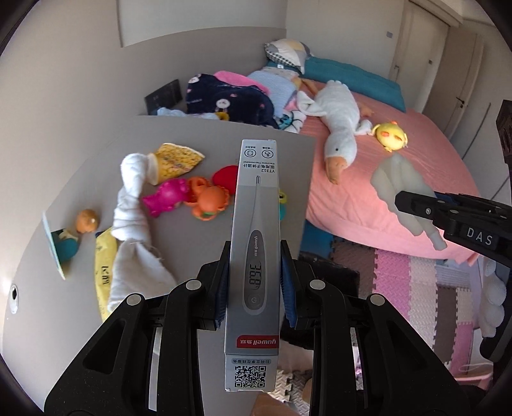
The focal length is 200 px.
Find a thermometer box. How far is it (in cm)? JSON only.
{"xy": [251, 341], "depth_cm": 7.8}
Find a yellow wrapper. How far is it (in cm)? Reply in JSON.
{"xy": [105, 243], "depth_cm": 19.5}
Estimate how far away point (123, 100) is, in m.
0.38
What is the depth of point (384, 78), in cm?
139.2
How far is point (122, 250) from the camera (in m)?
0.17
